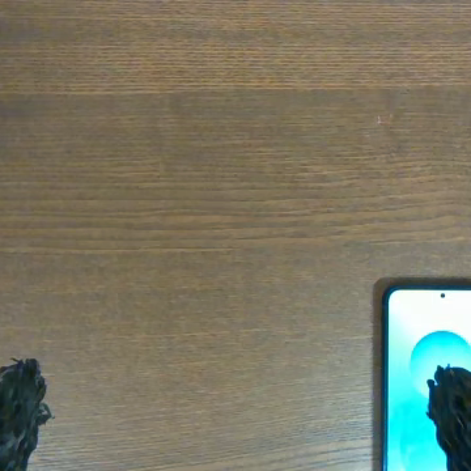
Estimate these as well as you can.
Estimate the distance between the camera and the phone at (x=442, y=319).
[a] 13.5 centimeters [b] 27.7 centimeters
b
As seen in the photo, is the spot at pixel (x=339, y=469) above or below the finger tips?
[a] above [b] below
b
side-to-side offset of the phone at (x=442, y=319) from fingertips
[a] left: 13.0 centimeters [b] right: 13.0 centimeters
b
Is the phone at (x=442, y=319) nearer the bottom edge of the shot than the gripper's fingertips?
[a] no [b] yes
a
